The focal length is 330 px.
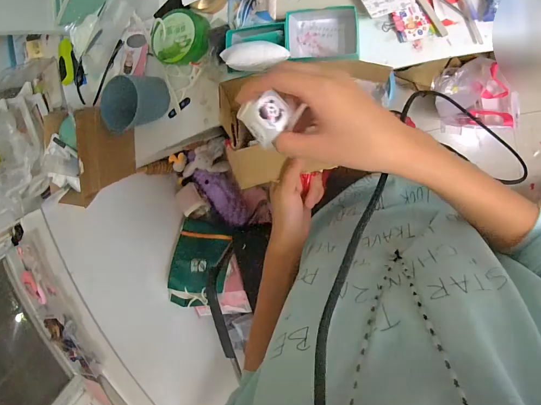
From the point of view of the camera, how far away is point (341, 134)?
226 millimetres

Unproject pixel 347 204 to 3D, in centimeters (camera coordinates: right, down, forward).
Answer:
(9.6, 0.2, 41.4)

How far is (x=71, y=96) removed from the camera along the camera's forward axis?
25.59 inches

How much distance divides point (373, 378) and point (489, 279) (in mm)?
108

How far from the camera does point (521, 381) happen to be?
12.1cm

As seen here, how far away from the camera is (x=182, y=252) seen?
1.159 metres

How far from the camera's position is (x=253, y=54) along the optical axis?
428 millimetres

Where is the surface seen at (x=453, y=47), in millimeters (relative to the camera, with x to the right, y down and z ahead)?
(272, -254, 426)

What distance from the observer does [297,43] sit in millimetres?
495

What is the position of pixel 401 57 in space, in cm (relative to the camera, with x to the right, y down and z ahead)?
(19.4, -23.3, 46.2)

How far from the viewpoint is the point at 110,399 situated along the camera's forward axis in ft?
2.531

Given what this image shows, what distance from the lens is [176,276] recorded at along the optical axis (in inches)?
42.15

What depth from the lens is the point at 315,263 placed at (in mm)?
353

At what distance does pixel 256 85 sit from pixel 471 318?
219mm
